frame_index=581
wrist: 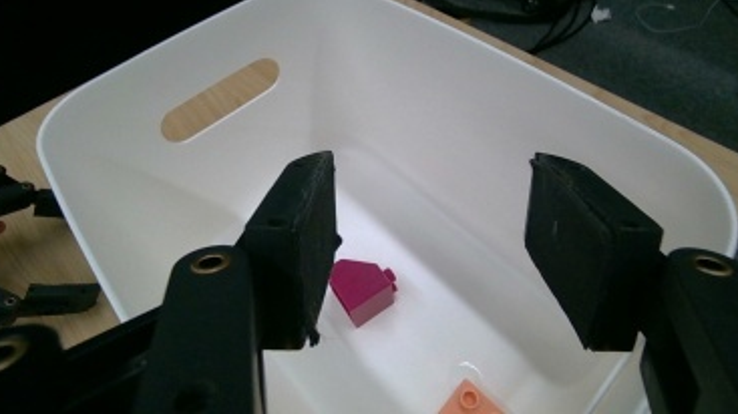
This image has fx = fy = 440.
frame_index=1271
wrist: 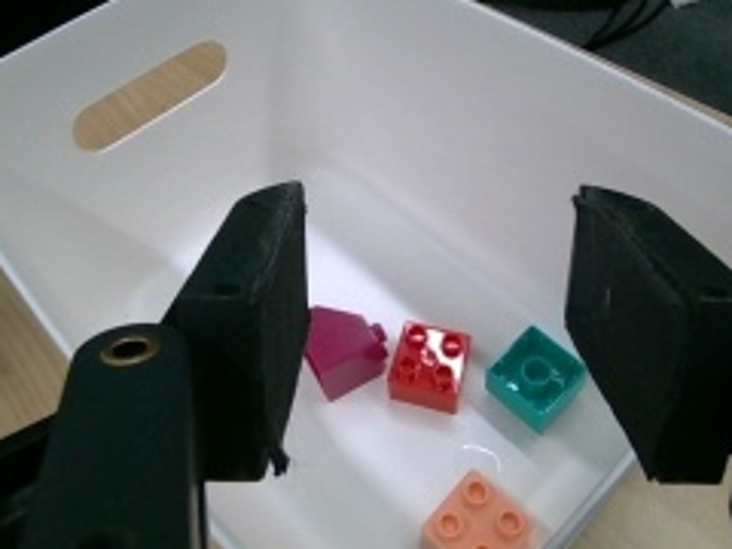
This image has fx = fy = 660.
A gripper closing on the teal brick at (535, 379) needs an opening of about 32 millimeters.
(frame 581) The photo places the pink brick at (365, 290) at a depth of 257 millimeters.
